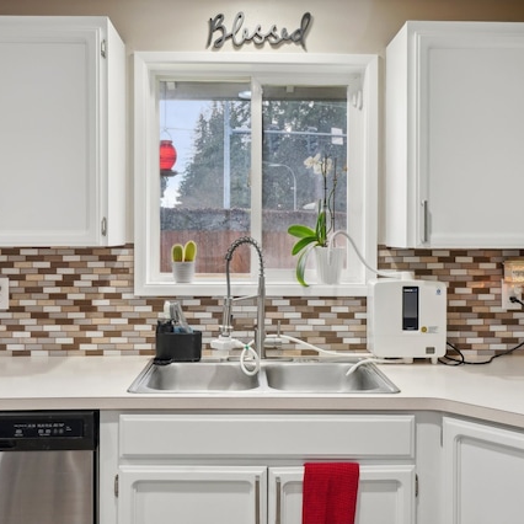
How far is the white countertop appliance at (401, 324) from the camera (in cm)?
245.7
